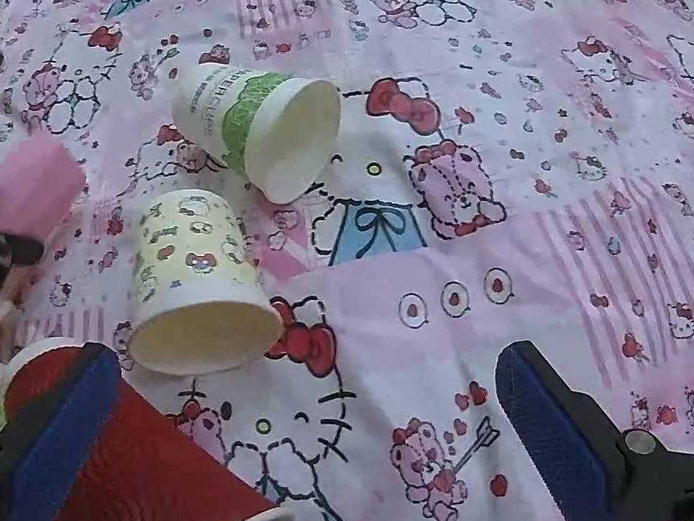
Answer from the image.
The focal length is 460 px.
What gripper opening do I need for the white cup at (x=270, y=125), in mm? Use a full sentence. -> The breadth of the white cup at (x=270, y=125) is about 58 mm.
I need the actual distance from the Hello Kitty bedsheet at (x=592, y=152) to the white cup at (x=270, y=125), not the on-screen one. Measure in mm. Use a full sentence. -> A string stretched from the Hello Kitty bedsheet at (x=592, y=152) to the white cup at (x=270, y=125) would measure 191 mm.
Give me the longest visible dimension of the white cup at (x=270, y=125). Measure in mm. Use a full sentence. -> Along its longest axis, the white cup at (x=270, y=125) measures 98 mm.
